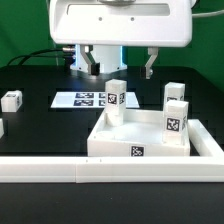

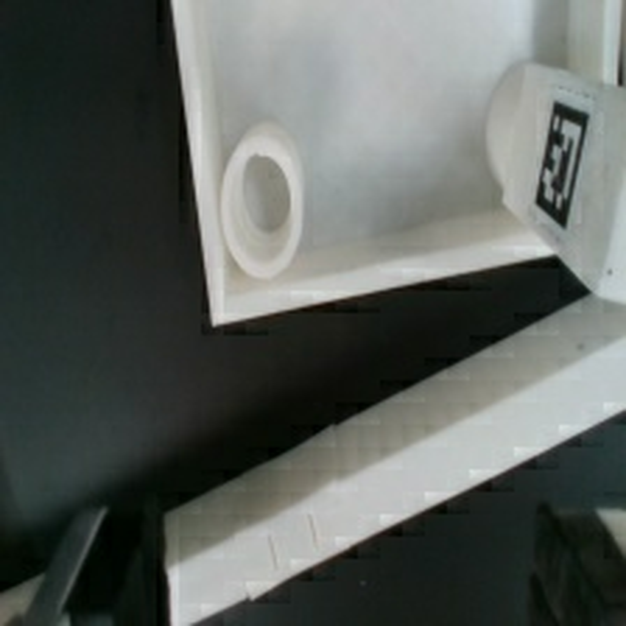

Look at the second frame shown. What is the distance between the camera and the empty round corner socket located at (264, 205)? 8.0 inches
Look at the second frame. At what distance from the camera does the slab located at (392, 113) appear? 7.8 inches
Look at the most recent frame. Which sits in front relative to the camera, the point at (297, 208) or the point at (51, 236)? the point at (297, 208)
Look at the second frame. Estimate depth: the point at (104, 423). 8.9 inches
